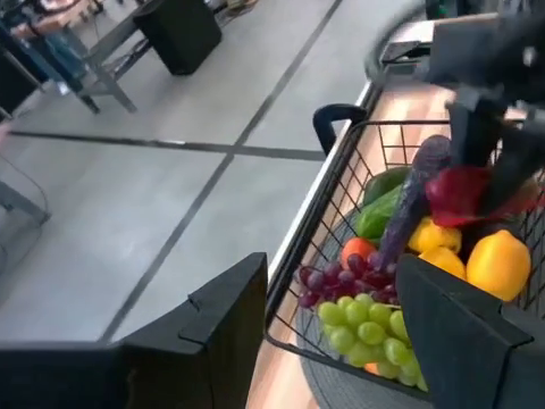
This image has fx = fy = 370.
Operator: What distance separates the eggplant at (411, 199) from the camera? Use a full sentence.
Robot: The distance between the lens and the eggplant at (411, 199) is 0.346m.
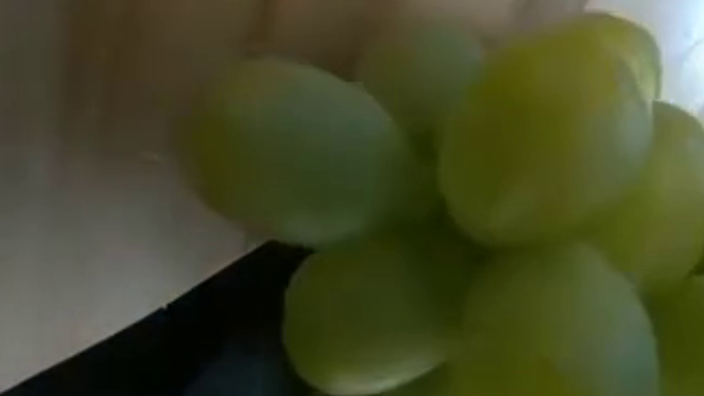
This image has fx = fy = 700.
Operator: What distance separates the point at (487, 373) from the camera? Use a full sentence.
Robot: The distance between the lens and the point at (487, 373) is 0.068m.
